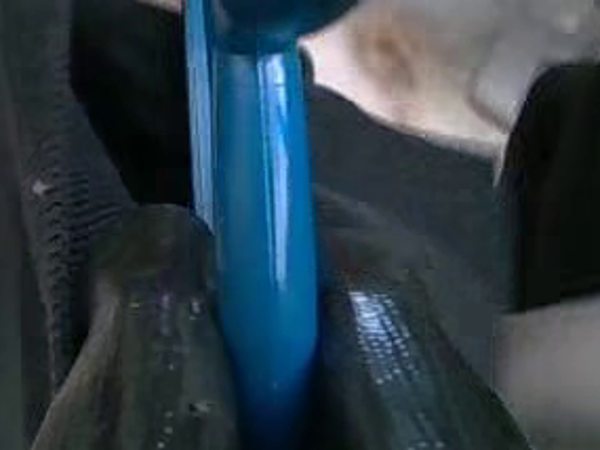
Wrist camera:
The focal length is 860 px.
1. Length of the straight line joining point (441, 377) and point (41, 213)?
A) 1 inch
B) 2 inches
B
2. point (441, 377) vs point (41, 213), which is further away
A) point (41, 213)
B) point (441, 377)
A
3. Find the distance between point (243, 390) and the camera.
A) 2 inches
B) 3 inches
B
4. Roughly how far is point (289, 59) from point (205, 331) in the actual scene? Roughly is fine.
1 inch
